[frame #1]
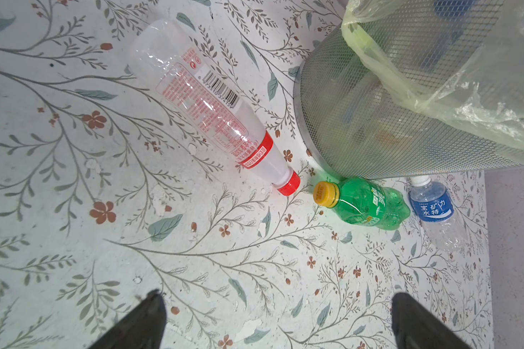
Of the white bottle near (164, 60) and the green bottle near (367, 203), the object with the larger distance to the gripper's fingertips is the green bottle.
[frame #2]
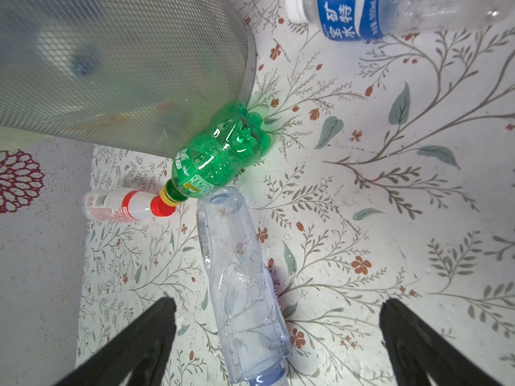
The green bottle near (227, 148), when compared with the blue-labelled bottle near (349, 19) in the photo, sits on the left.
